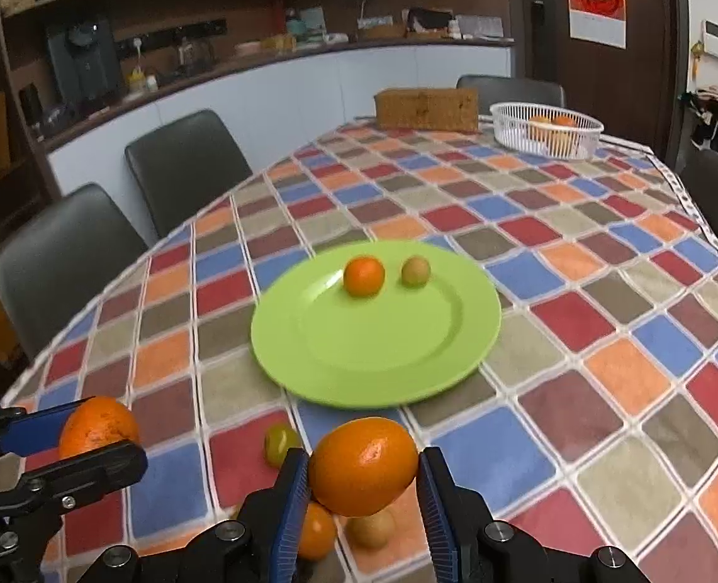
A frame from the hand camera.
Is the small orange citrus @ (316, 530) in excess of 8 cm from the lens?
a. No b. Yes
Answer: b
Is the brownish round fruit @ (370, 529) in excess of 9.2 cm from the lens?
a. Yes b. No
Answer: a
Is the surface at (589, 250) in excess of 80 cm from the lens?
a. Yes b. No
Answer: b
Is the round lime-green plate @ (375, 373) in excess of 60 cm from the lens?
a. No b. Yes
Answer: a
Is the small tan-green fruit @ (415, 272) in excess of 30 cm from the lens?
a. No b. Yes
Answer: b
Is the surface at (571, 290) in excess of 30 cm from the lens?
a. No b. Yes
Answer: b
